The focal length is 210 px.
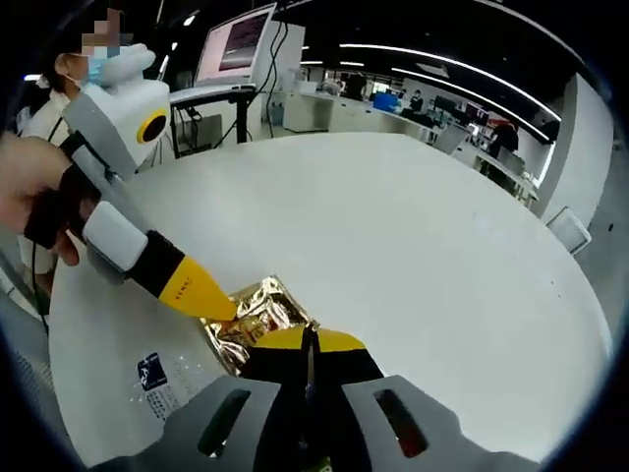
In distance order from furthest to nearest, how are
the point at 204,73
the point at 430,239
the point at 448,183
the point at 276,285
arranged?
the point at 204,73 > the point at 448,183 > the point at 430,239 > the point at 276,285

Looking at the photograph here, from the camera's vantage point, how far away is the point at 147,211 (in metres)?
0.20

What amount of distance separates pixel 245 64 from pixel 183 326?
1.771 feet

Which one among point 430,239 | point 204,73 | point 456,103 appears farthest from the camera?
point 456,103

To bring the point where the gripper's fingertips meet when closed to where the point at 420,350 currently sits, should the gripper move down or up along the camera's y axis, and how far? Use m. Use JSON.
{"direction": "down", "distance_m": 0.026}

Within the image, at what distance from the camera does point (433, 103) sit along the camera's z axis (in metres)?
3.59

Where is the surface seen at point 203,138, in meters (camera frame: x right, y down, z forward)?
(-1.032, -0.952, 1.649)

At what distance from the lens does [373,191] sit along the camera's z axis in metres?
0.29

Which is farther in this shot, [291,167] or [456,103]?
[456,103]

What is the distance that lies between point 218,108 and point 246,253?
1.81 meters

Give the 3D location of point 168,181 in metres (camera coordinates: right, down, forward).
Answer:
(-0.222, -0.087, 0.261)

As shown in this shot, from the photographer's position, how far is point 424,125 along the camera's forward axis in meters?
1.83

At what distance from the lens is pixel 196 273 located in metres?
0.08

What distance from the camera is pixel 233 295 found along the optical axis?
0.14 metres

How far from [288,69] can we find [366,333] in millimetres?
4031

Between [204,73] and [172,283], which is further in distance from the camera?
[204,73]

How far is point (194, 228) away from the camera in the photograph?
0.19 meters

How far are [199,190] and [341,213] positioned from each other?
18.9cm

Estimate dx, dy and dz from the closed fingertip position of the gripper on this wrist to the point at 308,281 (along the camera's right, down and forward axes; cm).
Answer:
(-1.4, -2.1, 3.1)

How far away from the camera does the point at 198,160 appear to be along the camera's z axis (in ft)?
1.06

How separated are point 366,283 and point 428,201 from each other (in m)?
0.22

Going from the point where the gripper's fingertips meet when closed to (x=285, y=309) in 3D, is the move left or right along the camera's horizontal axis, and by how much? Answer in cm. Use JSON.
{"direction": "left", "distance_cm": 2.9}

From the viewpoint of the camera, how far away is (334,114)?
2456mm

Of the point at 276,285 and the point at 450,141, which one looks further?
the point at 450,141

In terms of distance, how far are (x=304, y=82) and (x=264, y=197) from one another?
3.57 meters

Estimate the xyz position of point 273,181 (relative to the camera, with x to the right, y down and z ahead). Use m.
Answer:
(-0.052, -0.077, 0.279)

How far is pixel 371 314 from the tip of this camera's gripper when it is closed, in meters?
0.04
